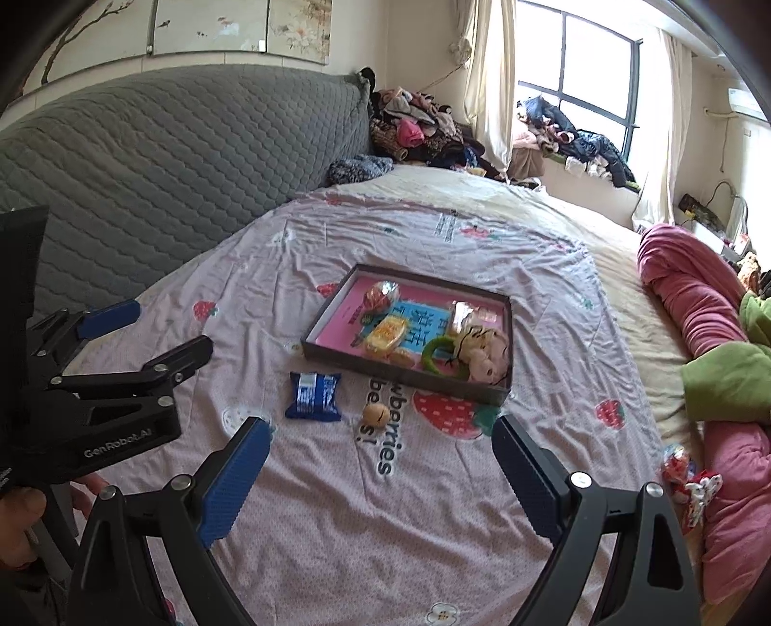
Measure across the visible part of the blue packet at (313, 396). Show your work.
True size ≈ 6.5 cm
Edges: (312, 421), (315, 372)
Size in the image = √((315 - 312)² + (421 - 372)²) = 49 px
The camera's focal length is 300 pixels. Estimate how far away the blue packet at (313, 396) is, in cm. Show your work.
Distance from the camera = focal length × true size / size in the image = 300 × 6.5 / 49 = 39.8 cm
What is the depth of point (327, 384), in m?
0.383
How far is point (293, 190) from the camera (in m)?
1.028
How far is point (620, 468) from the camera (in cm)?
28.1
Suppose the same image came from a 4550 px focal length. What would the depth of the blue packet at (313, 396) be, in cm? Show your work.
Distance from the camera = focal length × true size / size in the image = 4550 × 6.5 / 49 = 603.6 cm
